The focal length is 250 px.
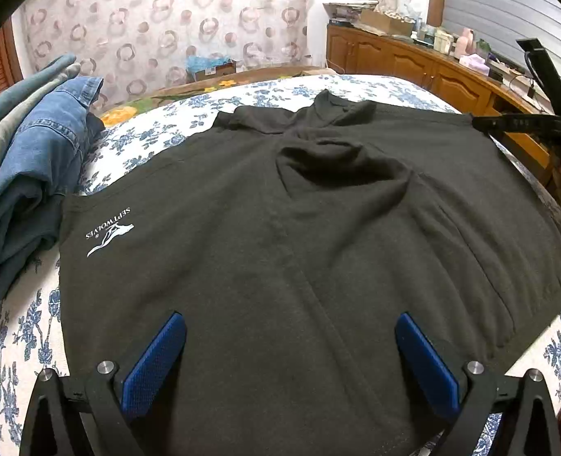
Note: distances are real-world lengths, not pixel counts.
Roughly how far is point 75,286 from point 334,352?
0.520 ft

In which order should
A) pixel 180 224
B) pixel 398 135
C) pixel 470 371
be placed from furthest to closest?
pixel 398 135, pixel 180 224, pixel 470 371

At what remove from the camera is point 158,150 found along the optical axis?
21.4 centimetres

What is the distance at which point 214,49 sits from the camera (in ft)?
4.844

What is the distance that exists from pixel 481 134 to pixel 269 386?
363 millimetres

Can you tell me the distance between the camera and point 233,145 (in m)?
0.199

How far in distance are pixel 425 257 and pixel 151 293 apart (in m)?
0.151

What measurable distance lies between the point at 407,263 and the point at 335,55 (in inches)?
86.13

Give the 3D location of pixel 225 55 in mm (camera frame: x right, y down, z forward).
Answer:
(-414, -1290, 1537)

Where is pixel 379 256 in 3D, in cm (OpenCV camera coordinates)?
(5.3, 1.5, 12.8)

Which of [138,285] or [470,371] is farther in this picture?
[138,285]

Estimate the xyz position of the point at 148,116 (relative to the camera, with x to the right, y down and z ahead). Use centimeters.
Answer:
(-17.0, -14.6, 27.2)

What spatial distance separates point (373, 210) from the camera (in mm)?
144

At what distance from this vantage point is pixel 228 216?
0.147 metres

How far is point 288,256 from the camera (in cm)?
12.8

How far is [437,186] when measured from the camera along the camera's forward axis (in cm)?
16.0

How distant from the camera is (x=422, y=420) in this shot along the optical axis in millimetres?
73

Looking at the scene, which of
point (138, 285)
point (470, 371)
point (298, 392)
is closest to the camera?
point (470, 371)

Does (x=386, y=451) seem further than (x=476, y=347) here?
No

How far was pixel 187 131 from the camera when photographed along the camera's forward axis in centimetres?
23.2

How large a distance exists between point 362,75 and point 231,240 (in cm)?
37.6

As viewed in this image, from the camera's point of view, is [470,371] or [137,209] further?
[137,209]
